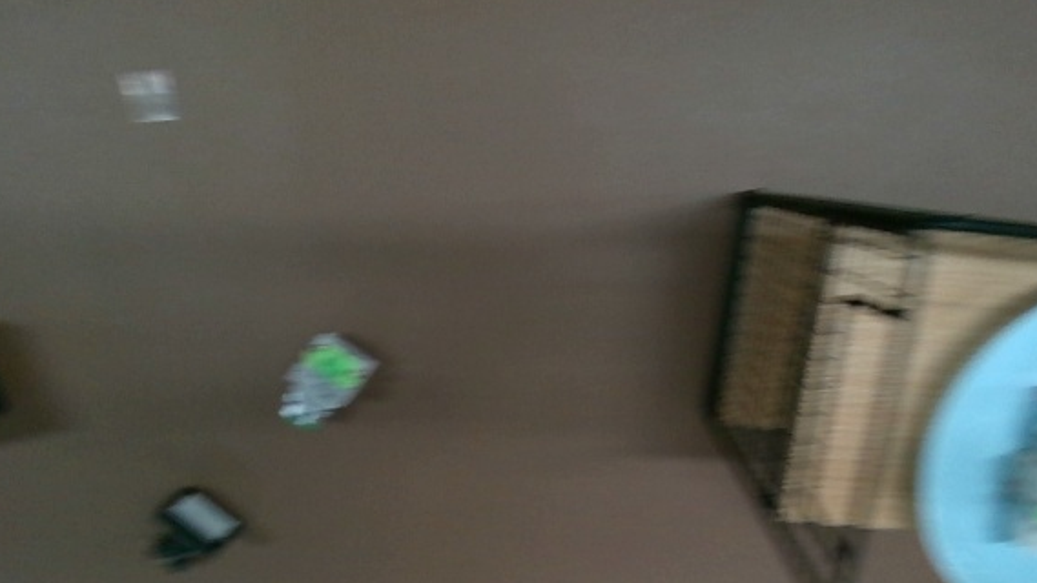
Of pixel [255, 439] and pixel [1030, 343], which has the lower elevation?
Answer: Pixel [255, 439].
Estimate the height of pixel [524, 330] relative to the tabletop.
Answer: Roughly 0.000 m.
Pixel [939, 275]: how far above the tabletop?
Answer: Roughly 0.161 m.
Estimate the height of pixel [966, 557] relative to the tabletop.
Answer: Roughly 0.167 m.
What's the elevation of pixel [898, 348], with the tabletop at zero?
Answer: Roughly 0.157 m.
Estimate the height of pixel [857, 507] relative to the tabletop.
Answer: Roughly 0.153 m.
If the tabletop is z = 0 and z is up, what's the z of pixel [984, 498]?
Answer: Roughly 0.158 m.
